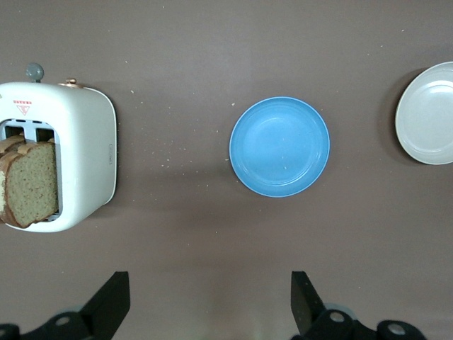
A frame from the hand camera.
Would you mind estimating how wide the blue plate at pixel (279, 142) is, in millimetres?
Approx. 199 mm

Out of the bread slice at pixel (29, 188) and the blue plate at pixel (279, 142), which one is the farther away?
The blue plate

